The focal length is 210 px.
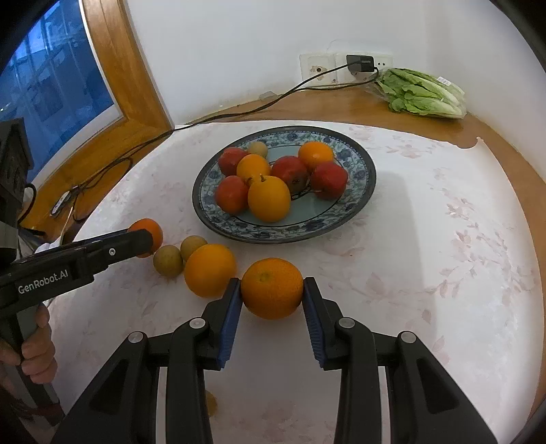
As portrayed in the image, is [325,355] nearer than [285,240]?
Yes

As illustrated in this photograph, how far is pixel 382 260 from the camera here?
13.5cm

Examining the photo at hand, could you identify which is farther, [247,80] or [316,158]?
[247,80]

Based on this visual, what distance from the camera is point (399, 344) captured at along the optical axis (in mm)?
62

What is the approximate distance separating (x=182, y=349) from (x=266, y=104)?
43.0cm

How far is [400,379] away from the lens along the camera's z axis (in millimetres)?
51

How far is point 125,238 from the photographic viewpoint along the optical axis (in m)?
0.122

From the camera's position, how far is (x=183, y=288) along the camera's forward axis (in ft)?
0.496

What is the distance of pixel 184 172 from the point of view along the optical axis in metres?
0.258

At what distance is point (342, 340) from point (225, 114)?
0.464m

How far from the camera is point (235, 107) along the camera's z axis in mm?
422

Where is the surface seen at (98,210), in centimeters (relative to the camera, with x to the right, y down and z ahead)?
(-29.5, -3.3, 26.2)

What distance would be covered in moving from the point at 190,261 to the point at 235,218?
0.060 meters

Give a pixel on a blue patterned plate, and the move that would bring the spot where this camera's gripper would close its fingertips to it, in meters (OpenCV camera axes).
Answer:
(204, 202), offset (-0.066, -0.063, 0.060)

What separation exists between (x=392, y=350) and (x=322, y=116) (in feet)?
1.115

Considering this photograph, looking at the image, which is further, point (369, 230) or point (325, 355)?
point (369, 230)

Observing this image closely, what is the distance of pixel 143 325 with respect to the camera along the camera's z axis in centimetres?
13.4

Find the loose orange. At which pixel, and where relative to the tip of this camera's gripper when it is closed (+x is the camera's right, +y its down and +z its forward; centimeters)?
[210,269], offset (-4.1, -1.2, -0.3)

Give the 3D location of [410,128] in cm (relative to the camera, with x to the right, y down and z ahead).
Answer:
(21.5, -15.9, 25.3)

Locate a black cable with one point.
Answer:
(238, 113)
